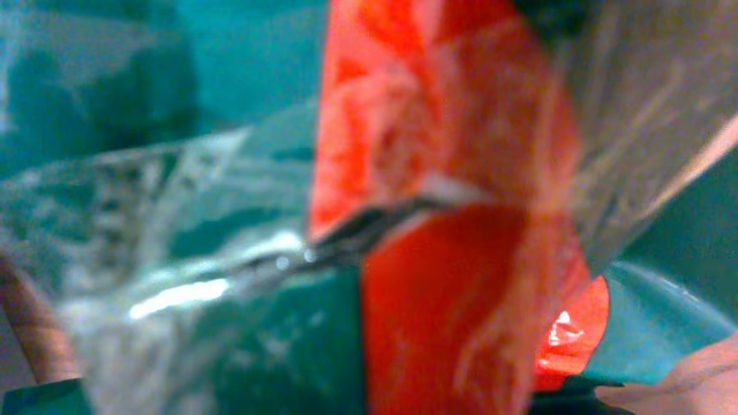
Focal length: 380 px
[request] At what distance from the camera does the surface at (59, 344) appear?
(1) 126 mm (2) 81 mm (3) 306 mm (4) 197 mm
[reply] 4
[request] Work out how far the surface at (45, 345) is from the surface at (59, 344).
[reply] 9 mm
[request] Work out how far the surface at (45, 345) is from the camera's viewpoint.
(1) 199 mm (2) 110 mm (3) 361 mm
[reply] 1
